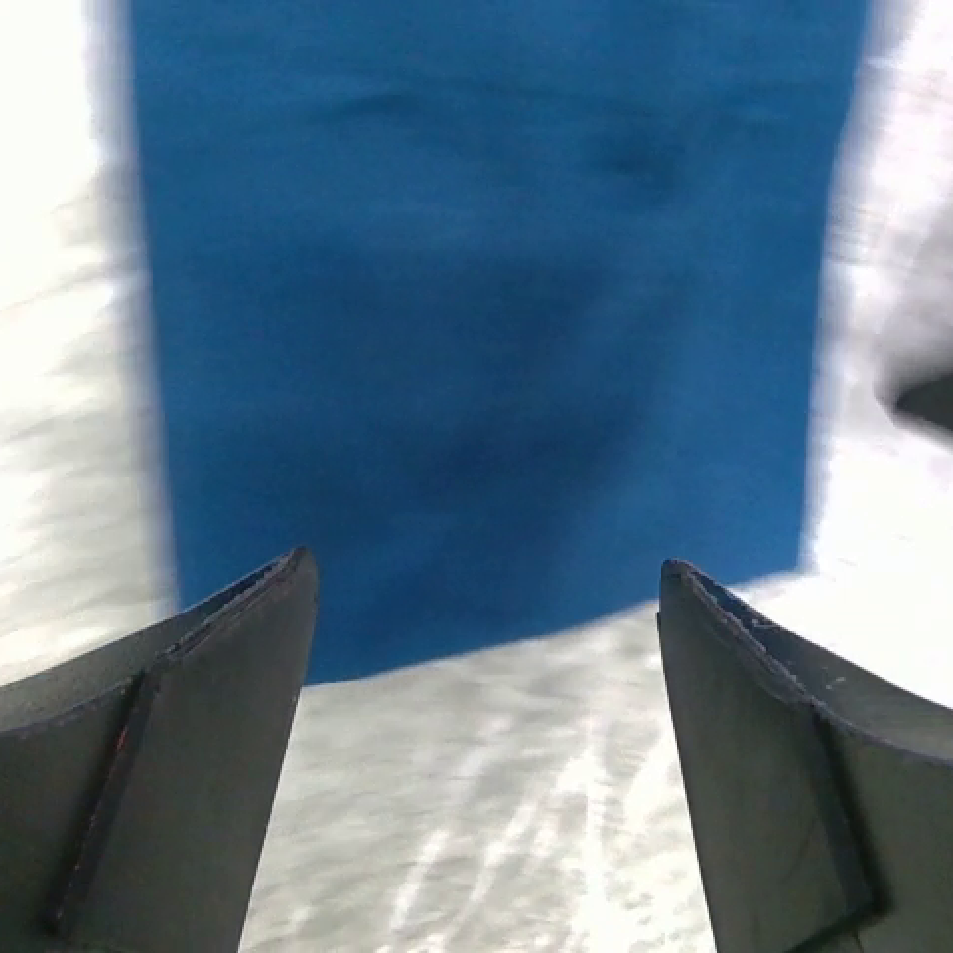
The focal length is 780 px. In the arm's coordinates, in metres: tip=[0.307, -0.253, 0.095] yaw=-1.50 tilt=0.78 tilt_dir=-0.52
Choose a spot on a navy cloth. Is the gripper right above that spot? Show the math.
Navy cloth: at (485, 253)
Spot straight below the gripper: (365, 483)
Offset right in the picture: about 0.033 m
Offset up in the picture: about 0.062 m
Picture right, in the arm's axes = (cos(yaw), sin(yaw)) = (cos(-1.50), sin(-1.50)) = (0.071, -0.997)
Picture up, in the arm's axes = (-sin(yaw), cos(yaw)) = (0.997, 0.071)
Move = offset right * picture right + offset up * picture up = 0.033 * (0.071, -0.997) + 0.062 * (0.997, 0.071) = (0.064, -0.028) m
Goal = tip + move = (0.307, -0.253) + (0.064, -0.028) = (0.371, -0.281) m
Length of the move = sqrt(0.064^2 + (-0.028)^2) = 0.070 m
Lined up (within 0.02 m)? 0.070 >= 0.02, so no
